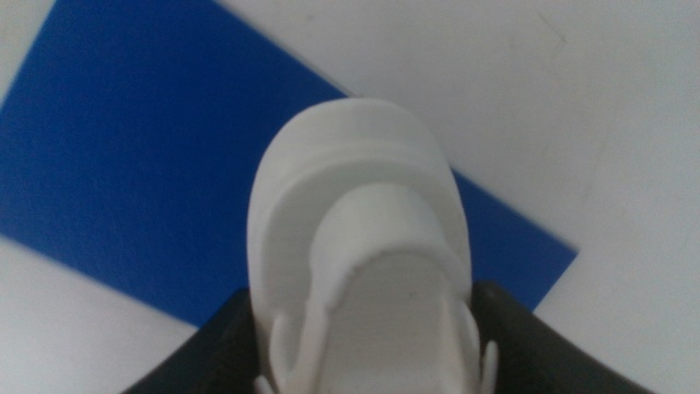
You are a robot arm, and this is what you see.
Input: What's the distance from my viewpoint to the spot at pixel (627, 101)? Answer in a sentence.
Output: From the lens, the spot at pixel (627, 101) is about 18.9 centimetres away.
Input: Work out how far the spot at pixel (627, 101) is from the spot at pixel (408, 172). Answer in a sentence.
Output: Taking depth into account, the spot at pixel (627, 101) and the spot at pixel (408, 172) are 8.7 centimetres apart.
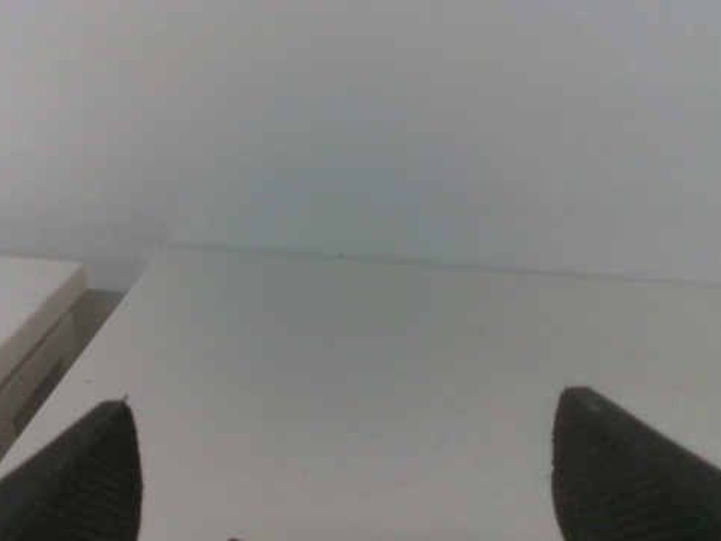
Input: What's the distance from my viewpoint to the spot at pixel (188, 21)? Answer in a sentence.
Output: From the lens, the spot at pixel (188, 21) is about 56.1 centimetres away.
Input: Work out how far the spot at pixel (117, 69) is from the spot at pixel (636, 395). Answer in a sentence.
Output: Taking depth into account, the spot at pixel (117, 69) and the spot at pixel (636, 395) are 48.8 centimetres apart.
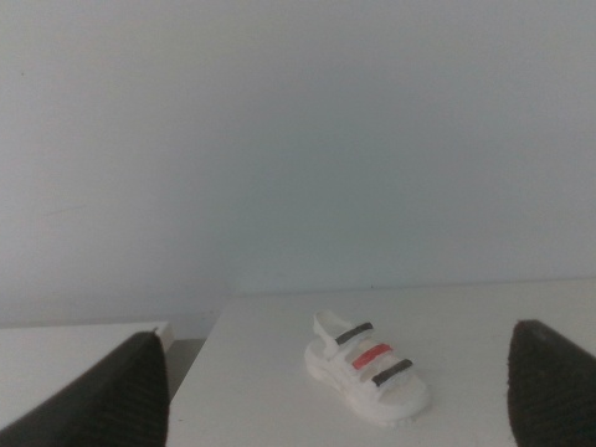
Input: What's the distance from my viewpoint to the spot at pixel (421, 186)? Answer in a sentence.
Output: From the lens, the spot at pixel (421, 186) is about 61.4 centimetres away.
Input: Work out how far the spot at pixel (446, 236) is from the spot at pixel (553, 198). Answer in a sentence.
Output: Taking depth into account, the spot at pixel (446, 236) and the spot at pixel (553, 198) are 12.3 centimetres apart.
